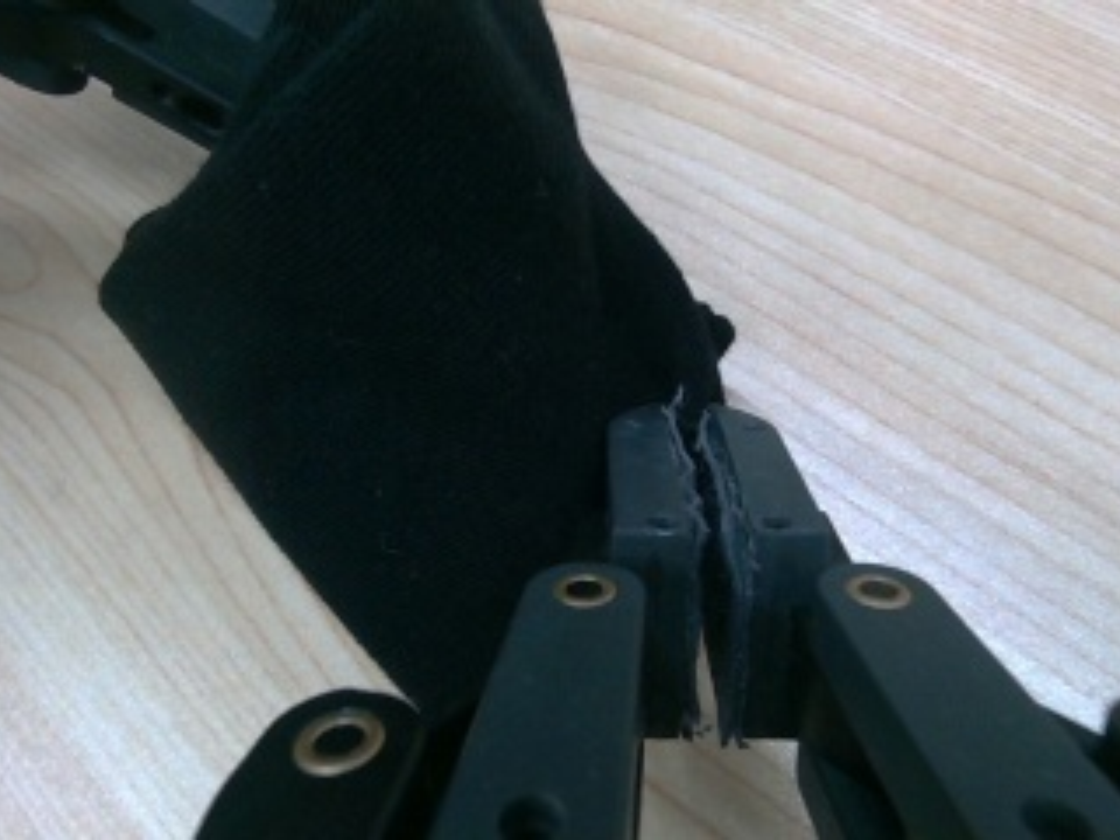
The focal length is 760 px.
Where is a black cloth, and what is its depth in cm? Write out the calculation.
Pixel: (400, 306)
Endpoints: (260, 76), (588, 517)
Size in pixels = √((588 − 260)² + (517 − 76)²) = 550 px
Physical size ≈ 5.9 cm
Distance = focal length × physical size / size in pixels = 760 × 5.9 / 550 = 8.2 cm
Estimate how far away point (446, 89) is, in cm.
7.7
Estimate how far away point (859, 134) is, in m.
0.15
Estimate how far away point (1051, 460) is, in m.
0.12
